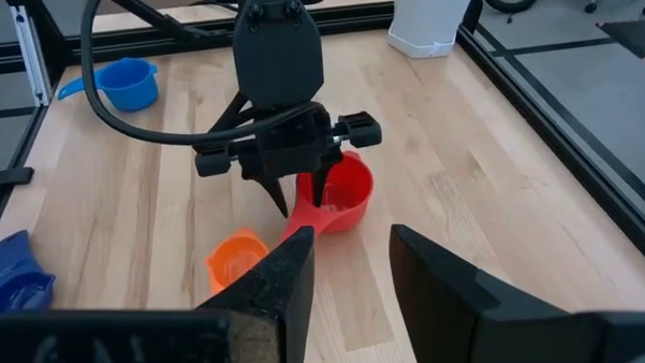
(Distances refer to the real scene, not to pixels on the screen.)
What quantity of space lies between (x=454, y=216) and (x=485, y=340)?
15.13 inches

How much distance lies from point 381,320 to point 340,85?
37.8 centimetres

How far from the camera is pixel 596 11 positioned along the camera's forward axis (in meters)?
2.66

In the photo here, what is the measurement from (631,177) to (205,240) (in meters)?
1.99

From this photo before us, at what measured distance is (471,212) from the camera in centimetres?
42.1

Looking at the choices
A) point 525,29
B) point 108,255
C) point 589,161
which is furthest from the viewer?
point 525,29

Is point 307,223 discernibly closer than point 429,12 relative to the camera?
Yes

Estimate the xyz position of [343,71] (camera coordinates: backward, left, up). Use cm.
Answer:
(-60.0, -3.7, 19.1)

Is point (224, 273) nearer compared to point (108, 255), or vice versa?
point (224, 273)

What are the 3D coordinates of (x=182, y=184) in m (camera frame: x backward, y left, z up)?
(-0.441, 0.180, -0.004)

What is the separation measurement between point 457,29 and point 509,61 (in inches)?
73.92

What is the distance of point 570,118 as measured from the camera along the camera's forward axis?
187.5 centimetres

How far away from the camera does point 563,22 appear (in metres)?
2.56

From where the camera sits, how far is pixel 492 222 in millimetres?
411

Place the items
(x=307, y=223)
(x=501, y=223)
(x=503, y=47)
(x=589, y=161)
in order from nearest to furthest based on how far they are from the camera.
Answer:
(x=307, y=223) → (x=501, y=223) → (x=589, y=161) → (x=503, y=47)

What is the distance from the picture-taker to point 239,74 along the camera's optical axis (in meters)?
0.23

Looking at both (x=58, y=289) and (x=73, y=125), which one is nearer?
(x=58, y=289)

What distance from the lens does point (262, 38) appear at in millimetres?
221

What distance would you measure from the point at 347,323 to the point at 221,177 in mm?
239

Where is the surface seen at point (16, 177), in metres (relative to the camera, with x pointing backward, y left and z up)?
(-0.432, 0.392, 0.005)

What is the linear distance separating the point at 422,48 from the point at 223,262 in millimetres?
493

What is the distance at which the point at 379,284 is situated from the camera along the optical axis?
363 millimetres

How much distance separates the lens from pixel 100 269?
1.208ft
